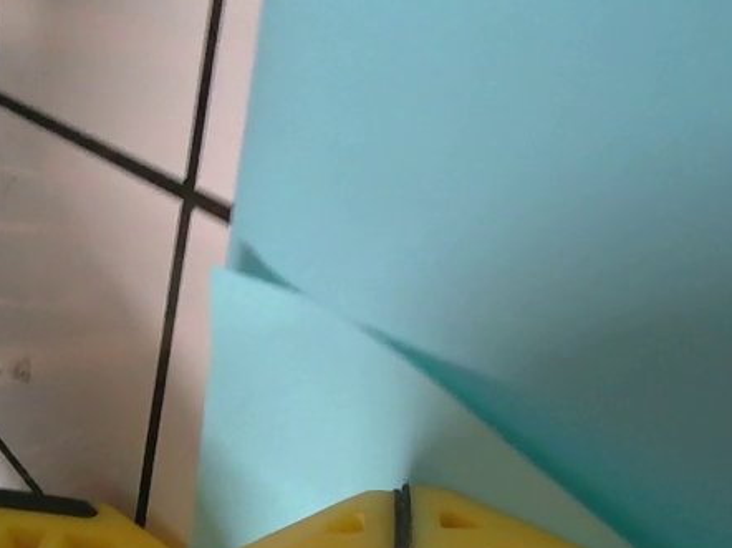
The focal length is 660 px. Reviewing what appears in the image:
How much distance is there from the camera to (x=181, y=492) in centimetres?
13.6

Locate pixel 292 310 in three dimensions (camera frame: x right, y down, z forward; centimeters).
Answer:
(-1.2, 0.6, 10.9)

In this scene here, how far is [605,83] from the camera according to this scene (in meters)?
0.073

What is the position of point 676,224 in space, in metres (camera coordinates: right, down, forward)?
(0.033, -0.005, 0.069)

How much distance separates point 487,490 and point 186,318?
7.2 cm

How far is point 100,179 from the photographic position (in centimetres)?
14.9

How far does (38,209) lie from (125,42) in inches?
2.23

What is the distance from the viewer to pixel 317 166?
104 millimetres

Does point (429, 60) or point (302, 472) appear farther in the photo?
point (302, 472)

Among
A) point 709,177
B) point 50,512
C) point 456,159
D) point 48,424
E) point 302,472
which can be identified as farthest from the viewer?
point 48,424

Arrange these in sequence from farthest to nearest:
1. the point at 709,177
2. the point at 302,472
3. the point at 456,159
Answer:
the point at 302,472 > the point at 456,159 > the point at 709,177

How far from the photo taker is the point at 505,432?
0.084 meters

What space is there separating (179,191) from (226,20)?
0.033m

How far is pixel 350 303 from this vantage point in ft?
0.330

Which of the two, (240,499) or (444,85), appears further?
(240,499)

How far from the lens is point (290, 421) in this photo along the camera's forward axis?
11.2 centimetres

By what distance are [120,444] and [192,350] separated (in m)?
0.040

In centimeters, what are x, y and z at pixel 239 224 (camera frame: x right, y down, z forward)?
(-2.2, -0.9, 11.8)

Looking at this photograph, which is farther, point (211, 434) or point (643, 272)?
point (211, 434)

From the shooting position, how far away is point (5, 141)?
0.181 m

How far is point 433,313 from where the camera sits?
0.297 feet

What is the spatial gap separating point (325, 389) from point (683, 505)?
5.5cm

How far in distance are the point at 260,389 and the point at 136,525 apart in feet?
0.159
